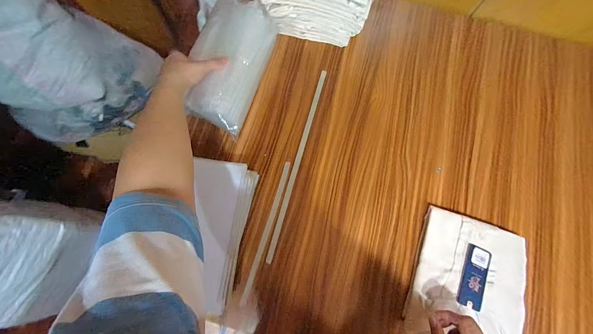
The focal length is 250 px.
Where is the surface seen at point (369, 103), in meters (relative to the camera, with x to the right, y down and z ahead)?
(0.184, -0.160, 0.633)

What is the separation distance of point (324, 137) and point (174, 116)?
1.136 feet

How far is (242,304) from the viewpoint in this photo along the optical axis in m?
0.51

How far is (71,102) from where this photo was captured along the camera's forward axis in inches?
38.44

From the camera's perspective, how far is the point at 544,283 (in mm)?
539

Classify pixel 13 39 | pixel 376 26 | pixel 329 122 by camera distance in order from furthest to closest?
1. pixel 13 39
2. pixel 376 26
3. pixel 329 122

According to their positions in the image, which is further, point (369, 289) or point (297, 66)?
point (297, 66)

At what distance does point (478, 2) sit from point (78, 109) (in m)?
1.41

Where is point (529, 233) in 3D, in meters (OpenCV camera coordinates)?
(0.522, 0.149, 0.562)

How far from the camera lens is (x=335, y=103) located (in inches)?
24.74

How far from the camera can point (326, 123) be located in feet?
2.02

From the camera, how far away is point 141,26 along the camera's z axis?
1352mm

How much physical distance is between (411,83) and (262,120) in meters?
0.40

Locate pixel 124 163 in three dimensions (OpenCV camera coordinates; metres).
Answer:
(-0.213, -0.004, 0.310)

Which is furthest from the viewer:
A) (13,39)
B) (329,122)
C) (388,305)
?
(13,39)

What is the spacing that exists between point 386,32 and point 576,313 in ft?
2.54

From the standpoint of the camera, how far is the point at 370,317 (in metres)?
0.52

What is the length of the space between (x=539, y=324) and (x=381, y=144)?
0.49 meters

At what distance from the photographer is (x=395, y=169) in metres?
0.59

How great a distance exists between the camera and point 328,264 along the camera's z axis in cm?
54.4

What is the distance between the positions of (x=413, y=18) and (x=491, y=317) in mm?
735

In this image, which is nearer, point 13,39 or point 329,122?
point 329,122

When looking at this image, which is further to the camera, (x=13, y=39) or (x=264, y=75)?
(x=13, y=39)
